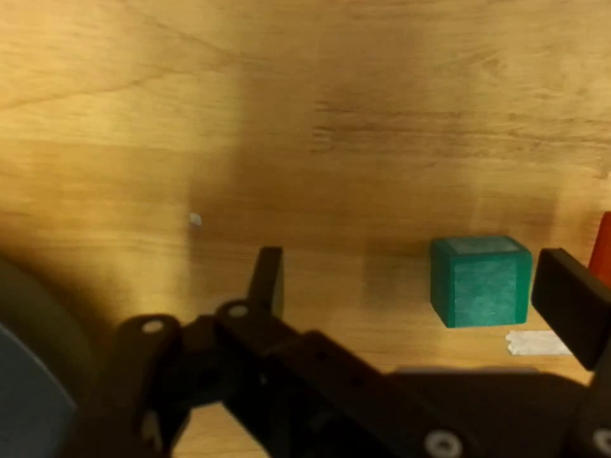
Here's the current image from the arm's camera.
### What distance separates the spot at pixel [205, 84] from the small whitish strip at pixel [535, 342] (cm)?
~18.8 centimetres.

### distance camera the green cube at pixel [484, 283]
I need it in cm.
~18.0 centimetres.

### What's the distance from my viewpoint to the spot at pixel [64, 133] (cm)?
~18.7 centimetres.

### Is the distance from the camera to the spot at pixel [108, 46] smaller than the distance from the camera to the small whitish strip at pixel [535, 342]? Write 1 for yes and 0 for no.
1

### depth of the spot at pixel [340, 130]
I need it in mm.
~189 millimetres.

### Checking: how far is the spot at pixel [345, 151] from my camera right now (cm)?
~19.2 centimetres.

